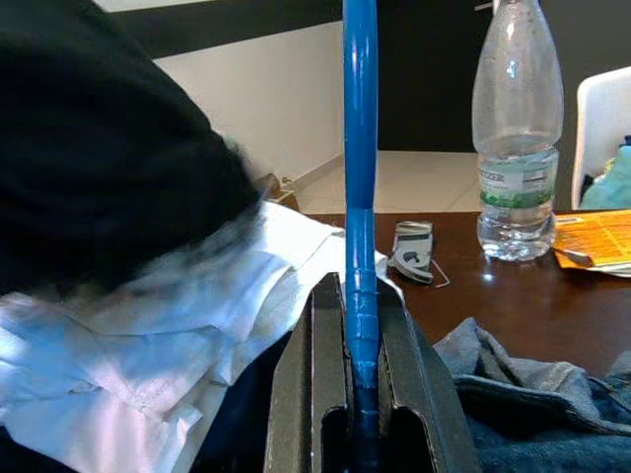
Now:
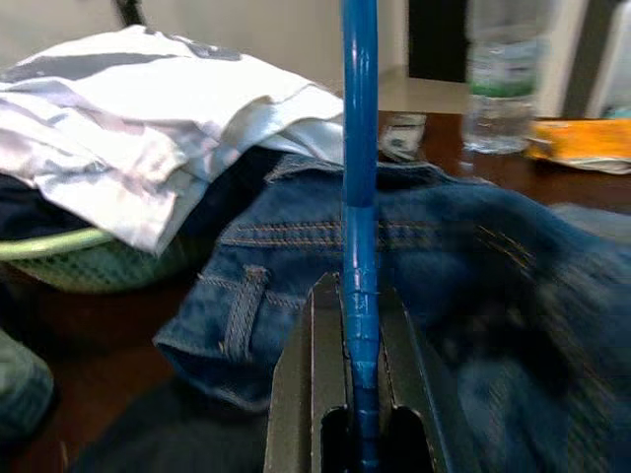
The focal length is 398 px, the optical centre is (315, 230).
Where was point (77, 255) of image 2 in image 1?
out of view
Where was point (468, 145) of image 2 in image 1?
[484, 251]
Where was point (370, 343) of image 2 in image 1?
on the gripper
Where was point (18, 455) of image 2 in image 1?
out of view
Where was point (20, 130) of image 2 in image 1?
out of view
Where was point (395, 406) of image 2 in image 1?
on the gripper
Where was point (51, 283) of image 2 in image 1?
out of view
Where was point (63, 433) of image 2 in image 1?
out of view
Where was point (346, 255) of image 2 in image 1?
on the gripper
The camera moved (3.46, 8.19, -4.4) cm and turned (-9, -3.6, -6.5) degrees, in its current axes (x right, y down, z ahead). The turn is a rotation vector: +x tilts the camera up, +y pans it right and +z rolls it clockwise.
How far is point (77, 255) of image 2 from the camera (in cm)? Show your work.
Same point in image 1: out of view, so can't triangulate
Depth ≈ 29.0 cm
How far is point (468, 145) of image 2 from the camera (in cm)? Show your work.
Same point in image 1: (484, 251)
Lens distortion: small
Without the rotation = (484, 251) rotated by (9, 3.6, 6.5) degrees = (514, 209)
Disparity in y = 209 - 145 = 64 px
Pixels from centre = 209 - 230 = -21 px
Depth = (focal length × move down - pixels from centre × move ahead) / disparity = (398 × 8.19 - (-21) × (-4.4)) / 64 = (3259.62 - 92.4) / 64 = 3167.22 / 64 = 49.5 cm
